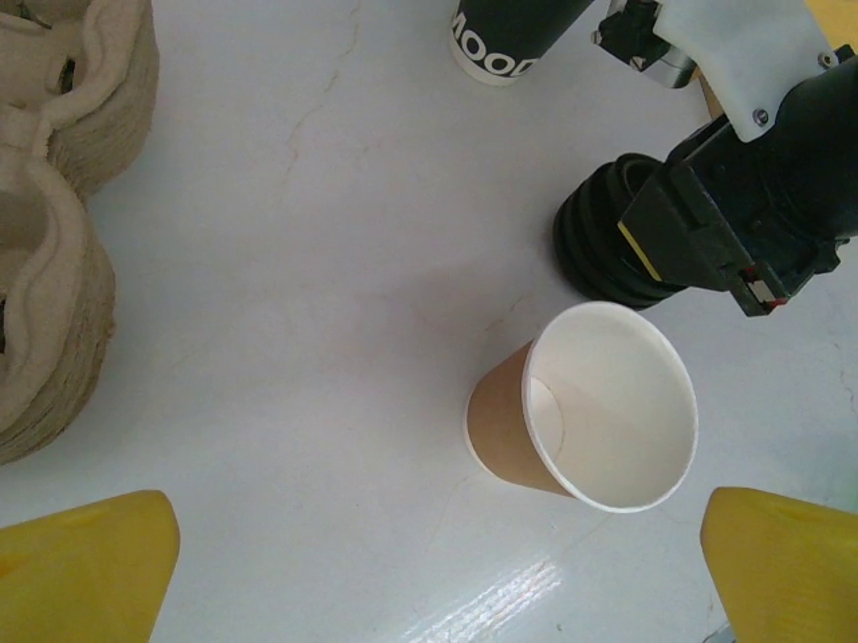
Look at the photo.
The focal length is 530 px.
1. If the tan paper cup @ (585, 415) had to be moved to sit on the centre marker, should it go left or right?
left
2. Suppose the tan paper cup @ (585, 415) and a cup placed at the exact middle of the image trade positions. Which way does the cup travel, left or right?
right
